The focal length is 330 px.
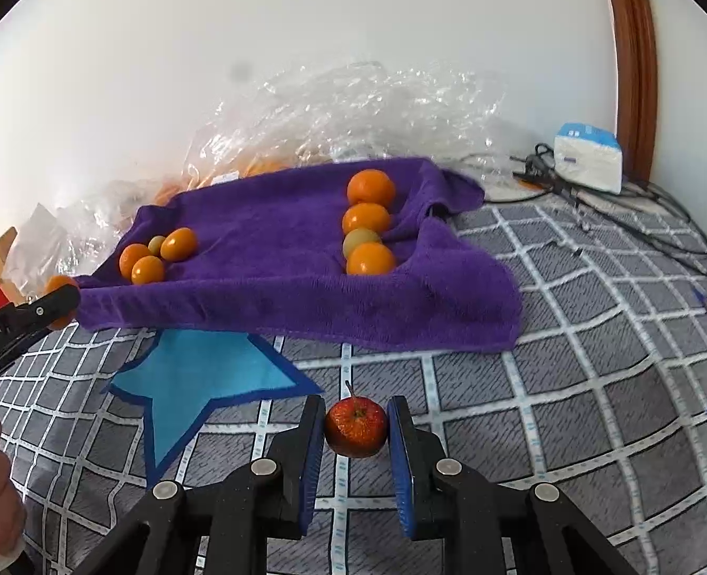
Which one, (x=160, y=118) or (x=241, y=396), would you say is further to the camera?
(x=160, y=118)

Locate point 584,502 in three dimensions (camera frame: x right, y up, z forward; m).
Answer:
(0.094, -0.083, 0.084)

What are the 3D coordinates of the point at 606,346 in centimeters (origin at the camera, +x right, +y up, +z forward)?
(13.8, -2.8, 13.5)

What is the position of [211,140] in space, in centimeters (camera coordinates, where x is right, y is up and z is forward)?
(-20.7, 22.2, 41.4)

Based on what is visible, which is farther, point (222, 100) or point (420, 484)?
point (222, 100)

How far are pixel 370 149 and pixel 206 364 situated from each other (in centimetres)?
28.7

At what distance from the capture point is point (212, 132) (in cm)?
40.7

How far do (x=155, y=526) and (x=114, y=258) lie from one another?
0.337 meters

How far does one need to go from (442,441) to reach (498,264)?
0.308ft

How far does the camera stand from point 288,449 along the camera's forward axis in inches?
3.24

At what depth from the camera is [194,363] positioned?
19.1 cm

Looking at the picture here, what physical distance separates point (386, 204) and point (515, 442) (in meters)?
0.216

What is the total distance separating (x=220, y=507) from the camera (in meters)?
0.056

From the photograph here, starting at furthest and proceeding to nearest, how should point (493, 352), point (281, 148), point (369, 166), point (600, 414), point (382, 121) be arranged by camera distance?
1. point (281, 148)
2. point (382, 121)
3. point (369, 166)
4. point (493, 352)
5. point (600, 414)

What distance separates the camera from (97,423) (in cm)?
15.6

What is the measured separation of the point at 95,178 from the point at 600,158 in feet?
2.833

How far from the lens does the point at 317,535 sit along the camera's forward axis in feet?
0.328

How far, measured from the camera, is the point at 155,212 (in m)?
0.347

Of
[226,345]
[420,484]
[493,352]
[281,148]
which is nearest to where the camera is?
[420,484]

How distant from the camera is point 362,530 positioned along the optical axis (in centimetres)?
9.9

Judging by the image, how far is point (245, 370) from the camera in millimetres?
179

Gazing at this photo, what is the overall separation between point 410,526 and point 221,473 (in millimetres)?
108

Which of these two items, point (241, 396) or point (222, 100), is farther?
point (222, 100)
